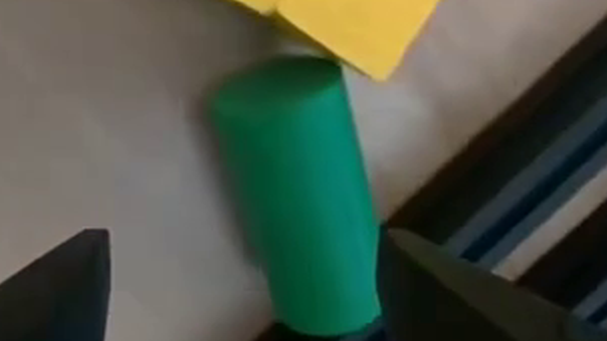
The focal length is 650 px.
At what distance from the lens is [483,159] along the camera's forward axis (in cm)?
18.5

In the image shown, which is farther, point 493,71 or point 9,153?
point 493,71

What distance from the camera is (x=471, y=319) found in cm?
8.1

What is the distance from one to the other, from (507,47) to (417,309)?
0.11 metres

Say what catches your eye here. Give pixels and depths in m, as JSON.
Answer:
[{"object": "green roll", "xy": [298, 191], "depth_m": 0.138}, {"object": "black frame rail", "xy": [593, 251], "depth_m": 0.211}]

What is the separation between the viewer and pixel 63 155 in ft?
0.47

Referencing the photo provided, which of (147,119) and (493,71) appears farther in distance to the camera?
(493,71)

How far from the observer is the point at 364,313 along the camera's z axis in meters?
0.16

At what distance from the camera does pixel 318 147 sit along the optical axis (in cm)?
13.5

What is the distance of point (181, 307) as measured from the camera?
0.17m

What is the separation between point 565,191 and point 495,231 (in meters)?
0.02

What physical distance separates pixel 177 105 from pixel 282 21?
37 mm

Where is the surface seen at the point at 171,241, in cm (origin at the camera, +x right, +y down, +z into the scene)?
(-3.4, 1.8, 16.3)

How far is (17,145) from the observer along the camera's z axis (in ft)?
0.45

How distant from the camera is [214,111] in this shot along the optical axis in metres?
0.14

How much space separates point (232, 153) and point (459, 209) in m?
0.07

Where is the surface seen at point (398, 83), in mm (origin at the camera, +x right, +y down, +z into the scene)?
(23, -22, 173)

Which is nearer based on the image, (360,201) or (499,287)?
(499,287)
